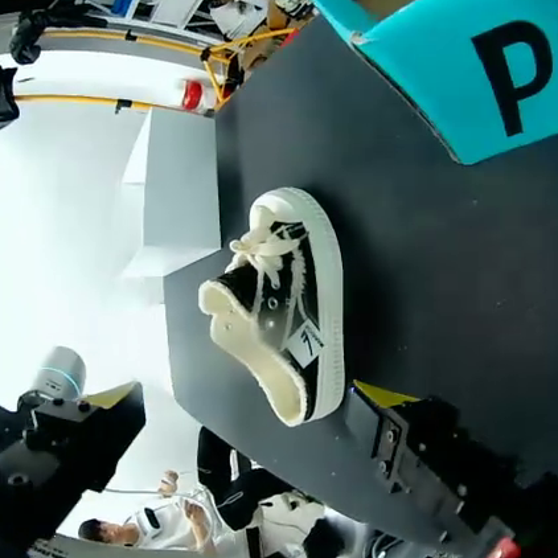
**Question:** width check, the shoe vs 10 centimetres: is it wider
**Answer:** yes

**Question:** camera to the shoe distance pls
In cm, please. Round it. Spell it out.
**Answer:** twenty-four centimetres

